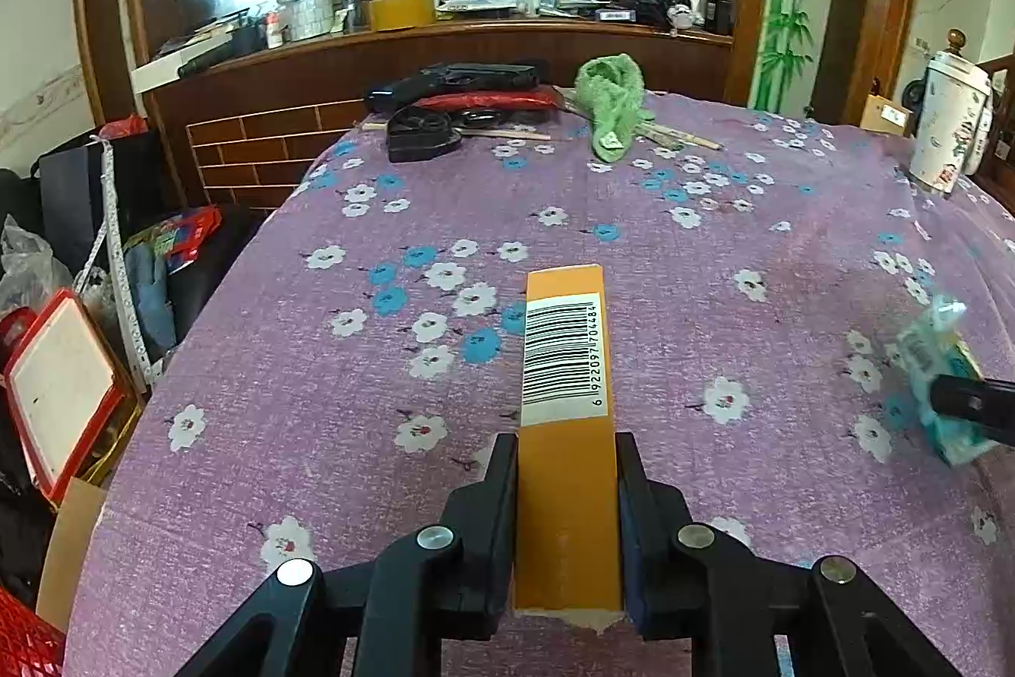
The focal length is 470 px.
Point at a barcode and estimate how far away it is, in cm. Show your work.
Location: (561, 357)
Edges: (523, 362), (604, 356)
Apparent size = √((604 − 523)² + (362 − 356)²) = 81 px
Real size ≈ 2.2 cm
Distance = focal length × real size ÷ apparent size = 470 × 2.2 ÷ 81 = 12.8 cm
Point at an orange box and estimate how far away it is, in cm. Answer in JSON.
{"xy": [566, 566], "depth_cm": 9.2}
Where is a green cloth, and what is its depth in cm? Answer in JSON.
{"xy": [608, 86], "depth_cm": 43.0}
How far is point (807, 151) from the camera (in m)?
0.478
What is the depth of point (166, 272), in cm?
59.6
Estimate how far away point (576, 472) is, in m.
0.103
